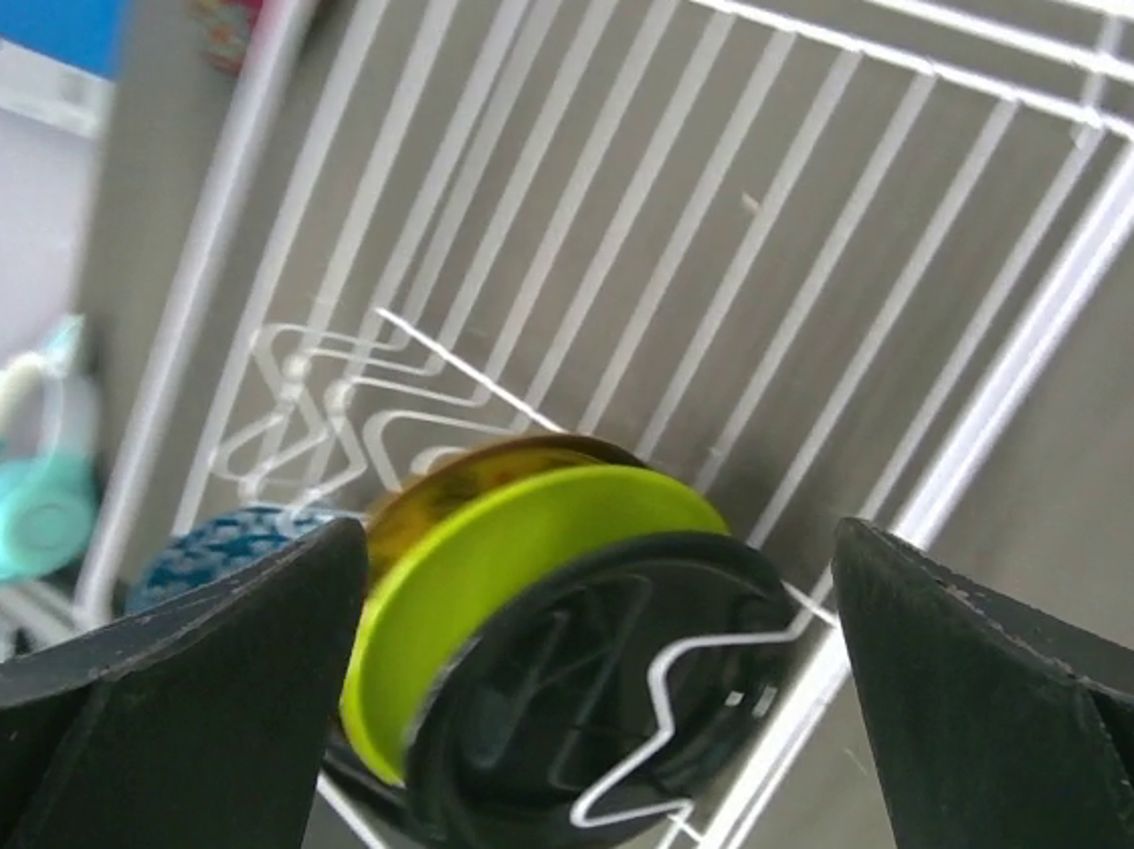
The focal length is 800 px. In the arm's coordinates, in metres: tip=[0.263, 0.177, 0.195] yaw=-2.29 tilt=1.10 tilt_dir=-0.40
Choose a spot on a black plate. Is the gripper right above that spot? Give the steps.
Black plate: at (540, 704)
Going straight down, the gripper lands at: (851, 537)
Error right in the picture ≈ -0.073 m
Error up in the picture ≈ -0.053 m
Picture right, in the arm's axes = (cos(yaw), sin(yaw)) = (cos(-2.29), sin(-2.29)) = (-0.659, -0.752)
Picture up, in the arm's axes = (-sin(yaw), cos(yaw)) = (0.752, -0.659)
Move = error right × picture right + error up × picture up = -0.073 × (-0.659, -0.752) + (-0.053) × (0.752, -0.659) = (0.008, 0.090) m
New position = tip + move = (0.263, 0.177) + (0.008, 0.090) = (0.271, 0.267) m
Length of the move = √(0.008² + 0.090²) = 0.090 m
Lined up (within 0.02 m)? 0.090 ≥ 0.02, so no
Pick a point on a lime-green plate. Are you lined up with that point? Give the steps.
Lime-green plate: at (512, 536)
Going straight down, the gripper lands at: (851, 537)
Error right in the picture ≈ -0.077 m
Error up in the picture ≈ -0.001 m
Picture right, in the arm's axes = (cos(yaw), sin(yaw)) = (cos(-2.29), sin(-2.29)) = (-0.659, -0.752)
Picture up, in the arm's axes = (-sin(yaw), cos(yaw)) = (0.752, -0.659)
Move = error right × picture right + error up × picture up = -0.077 × (-0.659, -0.752) + (-0.001) × (0.752, -0.659) = (0.050, 0.059) m
New position = tip + move = (0.263, 0.177) + (0.050, 0.059) = (0.313, 0.236) m
Length of the move = √(0.050² + 0.059²) = 0.077 m
Lined up (within 0.02 m)? 0.077 ≥ 0.02, so no
